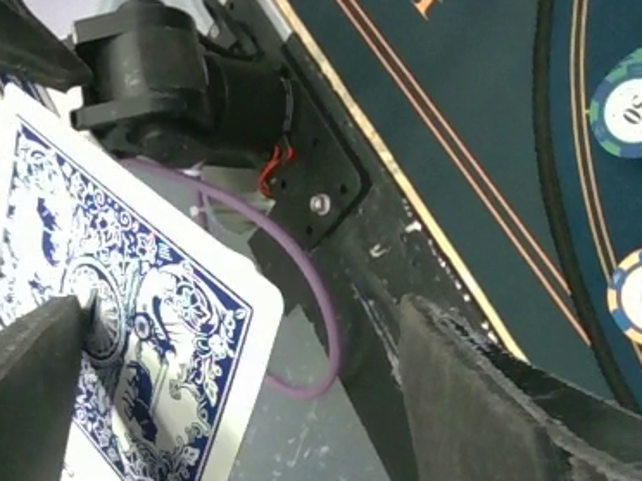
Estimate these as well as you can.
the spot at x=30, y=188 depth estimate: 6.0 inches
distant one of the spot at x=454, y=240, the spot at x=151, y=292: The spot at x=454, y=240
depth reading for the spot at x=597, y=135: 13.2 inches
